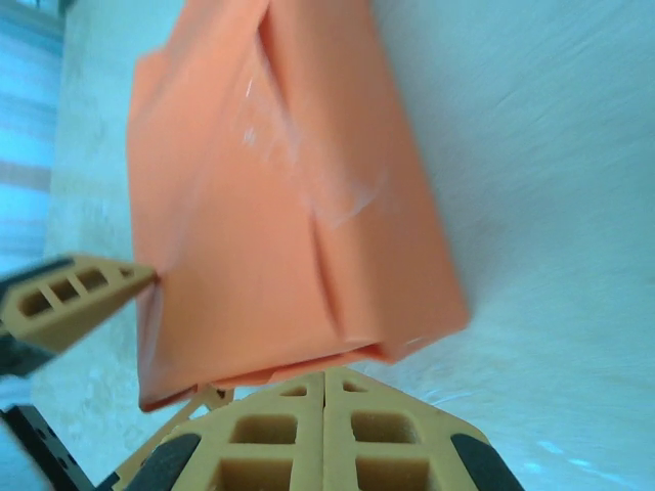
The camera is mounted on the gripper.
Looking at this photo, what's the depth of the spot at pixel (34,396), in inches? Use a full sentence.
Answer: The estimated depth of the spot at pixel (34,396) from the camera is 22.0 inches.
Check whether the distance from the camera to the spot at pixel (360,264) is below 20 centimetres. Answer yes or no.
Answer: Yes.
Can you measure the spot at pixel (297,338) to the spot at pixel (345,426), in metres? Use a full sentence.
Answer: As the crow flies, the spot at pixel (297,338) to the spot at pixel (345,426) is 0.060 metres.
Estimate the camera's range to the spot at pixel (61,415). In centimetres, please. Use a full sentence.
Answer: The spot at pixel (61,415) is at a depth of 47.7 centimetres.
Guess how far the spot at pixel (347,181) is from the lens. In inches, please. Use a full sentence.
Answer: The spot at pixel (347,181) appears at a camera distance of 5.1 inches.
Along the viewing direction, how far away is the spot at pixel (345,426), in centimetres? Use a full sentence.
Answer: In this image, the depth of the spot at pixel (345,426) is roughly 6.7 centimetres.
